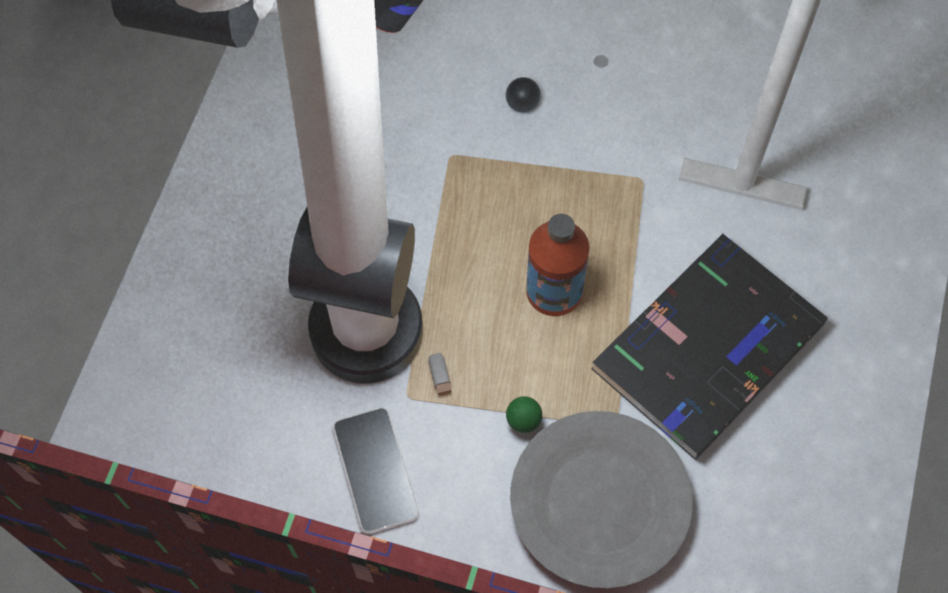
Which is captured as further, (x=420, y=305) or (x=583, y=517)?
(x=420, y=305)

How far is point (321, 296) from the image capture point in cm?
142.6

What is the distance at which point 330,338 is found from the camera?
1.585 metres

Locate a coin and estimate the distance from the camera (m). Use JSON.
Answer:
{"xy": [601, 61], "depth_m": 1.791}

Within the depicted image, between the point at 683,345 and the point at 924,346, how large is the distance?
29.6cm

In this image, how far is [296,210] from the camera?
1.701 m

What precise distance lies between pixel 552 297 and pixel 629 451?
20.1 cm

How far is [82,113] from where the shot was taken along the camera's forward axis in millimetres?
2796

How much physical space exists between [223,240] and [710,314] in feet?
2.007

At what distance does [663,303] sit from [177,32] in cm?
68.0

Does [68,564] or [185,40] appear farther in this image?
[185,40]

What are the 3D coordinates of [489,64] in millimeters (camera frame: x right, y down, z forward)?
(20, -310, 1793)

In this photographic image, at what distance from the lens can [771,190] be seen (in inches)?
66.72

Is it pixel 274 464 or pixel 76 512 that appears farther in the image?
pixel 274 464

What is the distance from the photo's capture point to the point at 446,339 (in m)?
1.621

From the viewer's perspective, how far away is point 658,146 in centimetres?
173.7

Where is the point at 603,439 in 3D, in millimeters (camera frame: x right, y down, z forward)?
(151, 167, 1559)

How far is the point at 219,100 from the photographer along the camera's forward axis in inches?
69.76

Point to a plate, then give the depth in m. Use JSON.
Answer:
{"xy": [601, 499], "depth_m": 1.534}
